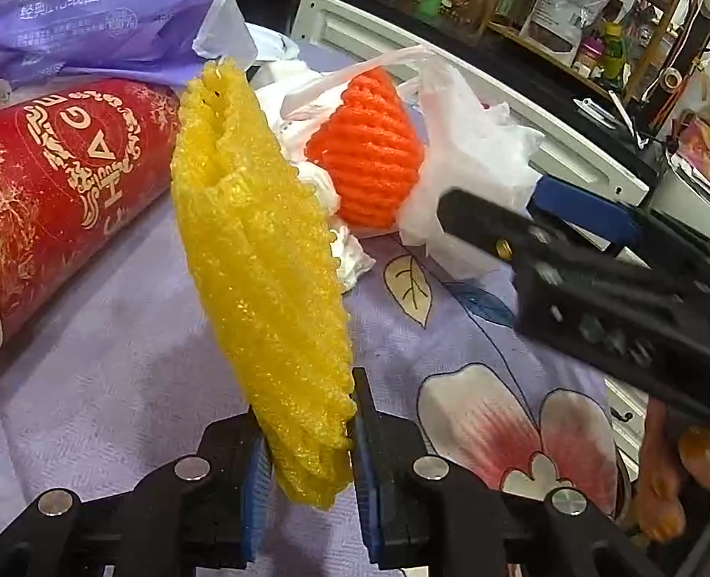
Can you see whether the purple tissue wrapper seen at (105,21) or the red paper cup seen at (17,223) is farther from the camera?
That would be the purple tissue wrapper.
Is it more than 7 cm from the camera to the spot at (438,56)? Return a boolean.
True
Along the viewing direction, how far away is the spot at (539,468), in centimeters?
19.0 cm from the camera.
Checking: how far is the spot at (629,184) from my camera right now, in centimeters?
About 64.4 cm.
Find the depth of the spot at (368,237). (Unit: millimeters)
It's roughly 261 mm from the lens.
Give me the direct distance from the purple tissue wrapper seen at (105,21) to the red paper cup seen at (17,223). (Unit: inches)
About 4.3 in apart.
